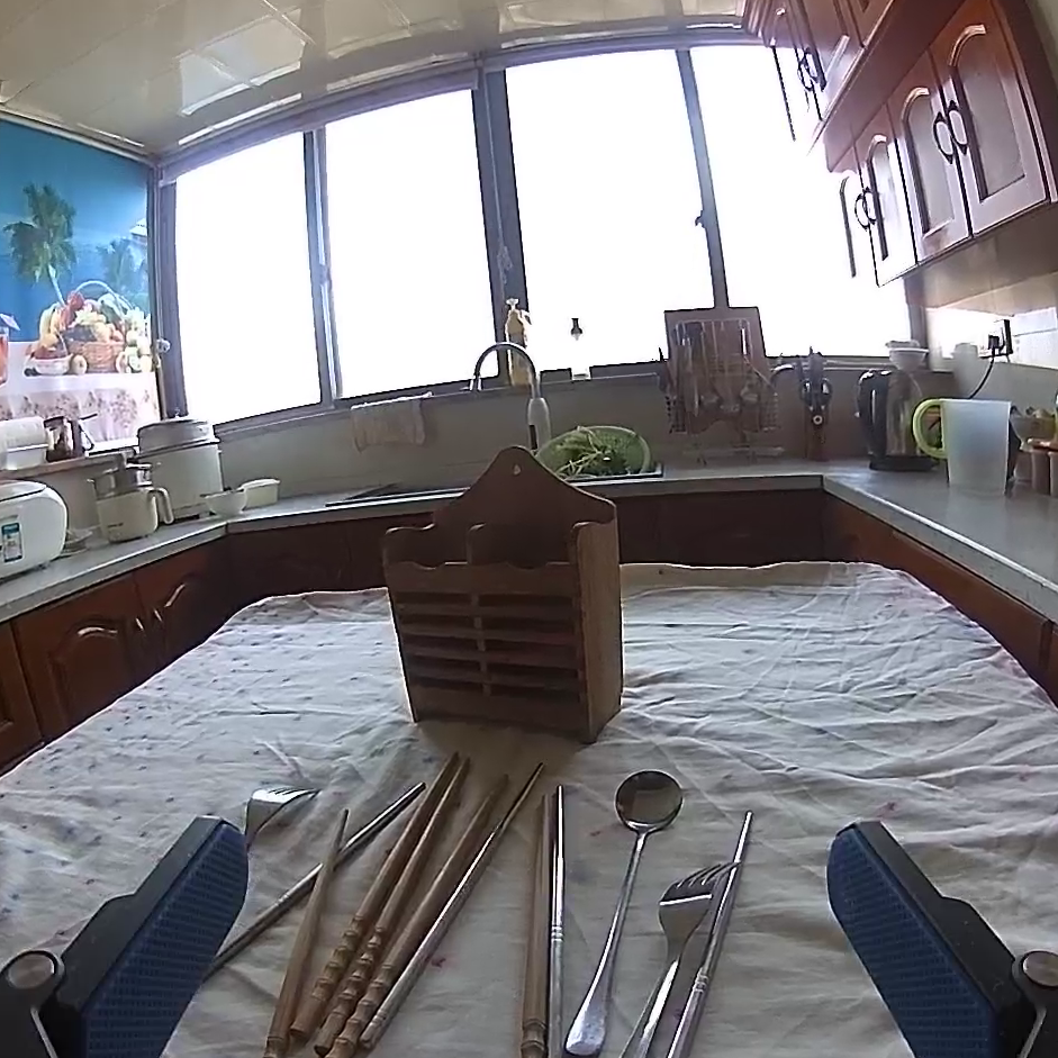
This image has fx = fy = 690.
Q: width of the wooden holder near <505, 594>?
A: 6.2 in.
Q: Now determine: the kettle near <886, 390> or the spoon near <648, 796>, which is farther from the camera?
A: The kettle.
